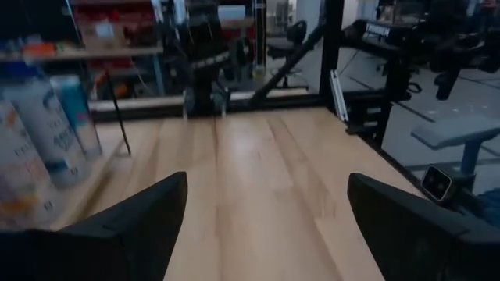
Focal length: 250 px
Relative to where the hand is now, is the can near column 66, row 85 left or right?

left

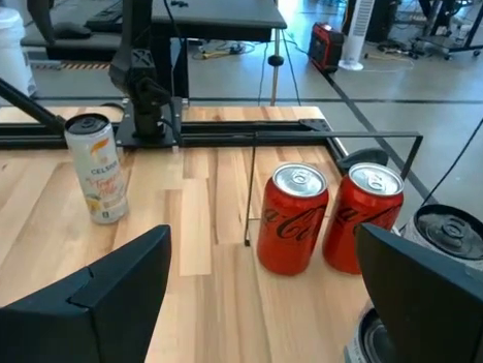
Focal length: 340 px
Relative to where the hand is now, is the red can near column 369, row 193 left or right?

right

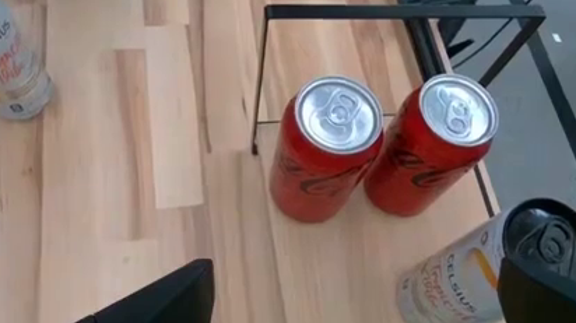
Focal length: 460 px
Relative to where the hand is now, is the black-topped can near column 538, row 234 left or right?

right

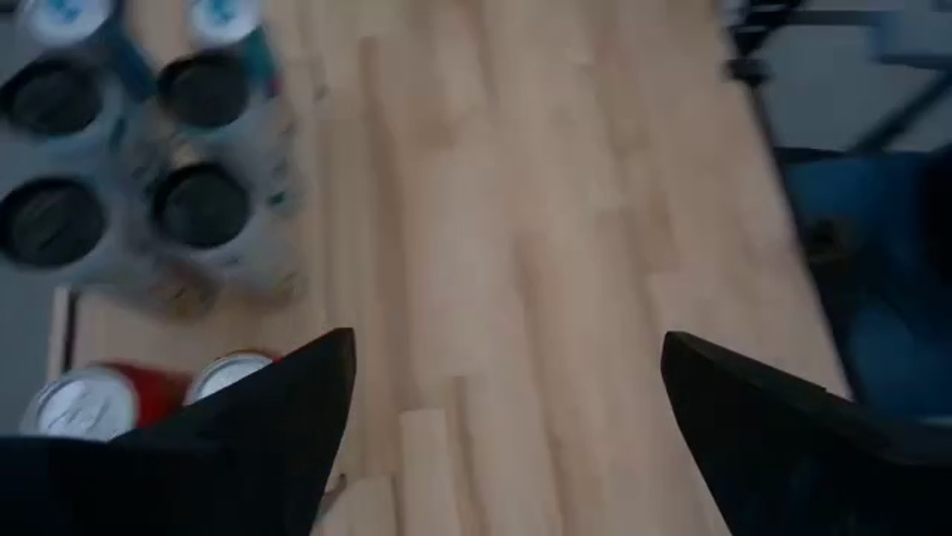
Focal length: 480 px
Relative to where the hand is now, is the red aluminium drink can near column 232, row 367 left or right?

left

